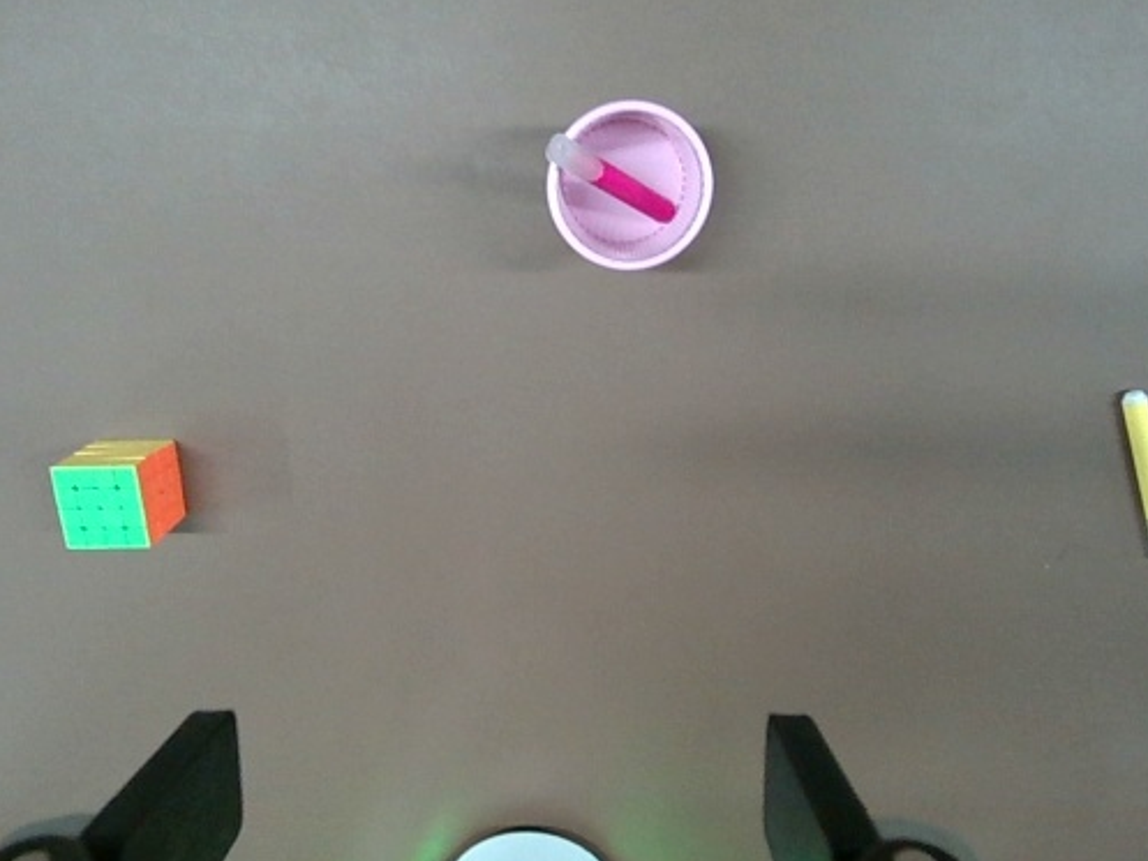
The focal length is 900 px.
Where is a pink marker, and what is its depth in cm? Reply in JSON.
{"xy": [564, 153], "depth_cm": 48.2}
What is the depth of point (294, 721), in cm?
70.0
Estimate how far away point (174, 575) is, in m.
0.668
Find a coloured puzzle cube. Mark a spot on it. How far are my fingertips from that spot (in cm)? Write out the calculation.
Where the fingertips would meet: pixel (503, 768), depth ≈ 16.4 cm
Coloured puzzle cube: pixel (118, 490), depth ≈ 58.8 cm
Forward = object depth - fingertip depth = 58.8 - 16.4 = 42.4 cm
Right of the fingertips ≈ -28.0 cm
Down from the fingertips ≈ -2.2 cm
Distance = sqrt(forward^2 + right^2 + down^2) = sqrt(42.4^2 + (-28.0)^2 + (-2.2)^2) = 50.9 cm
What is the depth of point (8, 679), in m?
0.699
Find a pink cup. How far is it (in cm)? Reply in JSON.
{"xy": [640, 137], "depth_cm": 54.8}
